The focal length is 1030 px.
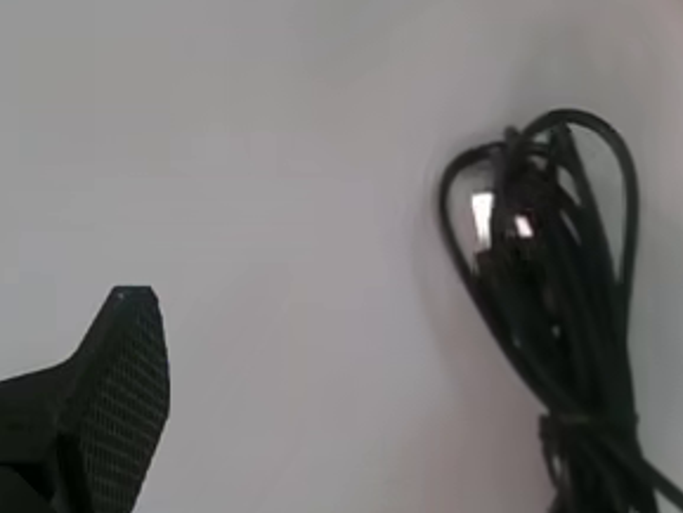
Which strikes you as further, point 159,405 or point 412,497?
point 412,497

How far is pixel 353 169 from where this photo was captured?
211 millimetres

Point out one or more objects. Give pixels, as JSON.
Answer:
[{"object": "thin black cable", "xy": [577, 388]}]

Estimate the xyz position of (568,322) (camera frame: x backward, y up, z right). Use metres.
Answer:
(-0.203, -0.013, 0.045)

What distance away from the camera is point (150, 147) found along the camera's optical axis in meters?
0.202

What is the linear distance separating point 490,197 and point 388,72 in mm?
34

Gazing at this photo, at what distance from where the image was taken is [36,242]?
0.638 ft

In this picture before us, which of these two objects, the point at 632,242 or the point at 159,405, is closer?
the point at 159,405

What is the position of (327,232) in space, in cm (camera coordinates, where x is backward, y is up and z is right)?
(-20.7, 0.5, -0.2)

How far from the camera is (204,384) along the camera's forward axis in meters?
0.196

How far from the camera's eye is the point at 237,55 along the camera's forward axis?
210mm

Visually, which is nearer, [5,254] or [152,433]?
[152,433]

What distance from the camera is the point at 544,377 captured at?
0.656ft

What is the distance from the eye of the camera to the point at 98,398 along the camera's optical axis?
120mm

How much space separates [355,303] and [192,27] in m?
0.064

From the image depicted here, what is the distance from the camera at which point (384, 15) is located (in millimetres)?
219

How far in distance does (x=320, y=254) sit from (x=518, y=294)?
4.0cm
